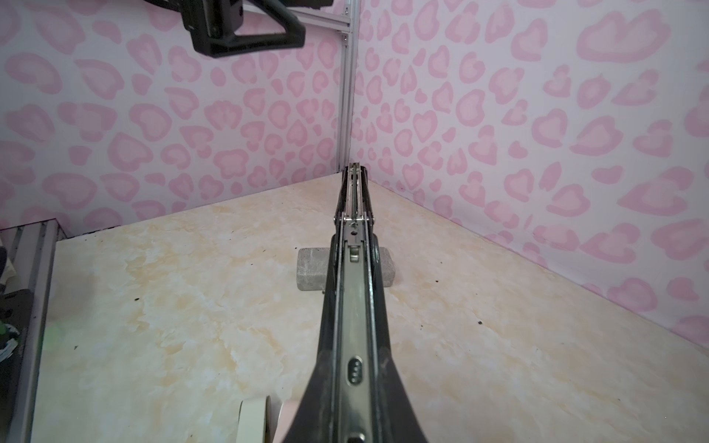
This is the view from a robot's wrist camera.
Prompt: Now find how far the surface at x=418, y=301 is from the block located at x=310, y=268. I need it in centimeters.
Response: 18.0 cm

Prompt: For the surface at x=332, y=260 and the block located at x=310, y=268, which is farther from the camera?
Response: the block located at x=310, y=268

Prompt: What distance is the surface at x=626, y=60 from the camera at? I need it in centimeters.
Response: 38.5 cm

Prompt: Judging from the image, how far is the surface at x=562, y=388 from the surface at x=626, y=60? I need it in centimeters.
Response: 46.5 cm

